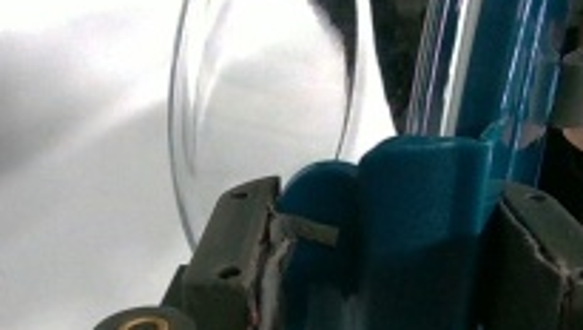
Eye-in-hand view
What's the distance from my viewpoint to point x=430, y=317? 92 mm
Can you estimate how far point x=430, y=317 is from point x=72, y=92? 221 mm
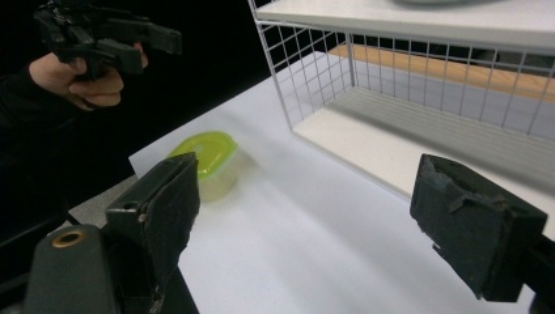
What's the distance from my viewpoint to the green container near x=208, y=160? 386 mm
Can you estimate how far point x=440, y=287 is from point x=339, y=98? 332 mm
